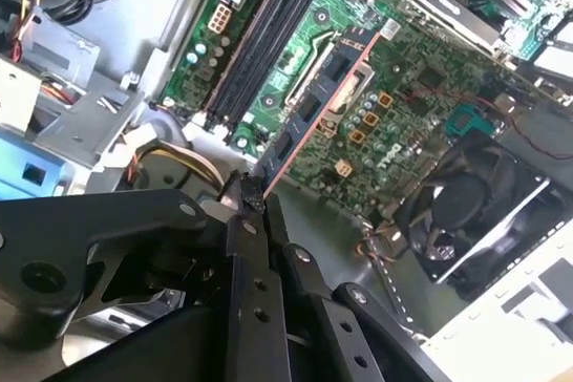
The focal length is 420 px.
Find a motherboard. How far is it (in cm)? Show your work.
Pixel: (429, 85)
Edge pixels: (163, 96), (550, 96)
Size in pixels = 550 - 163 = 387 px
Actual size ≈ 28.8 cm
Distance = focal length × actual size / size in pixels = 420 × 28.8 / 387 = 31.3 cm
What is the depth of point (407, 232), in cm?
32.6
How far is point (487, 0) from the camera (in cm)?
30.9
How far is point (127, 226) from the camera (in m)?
0.09
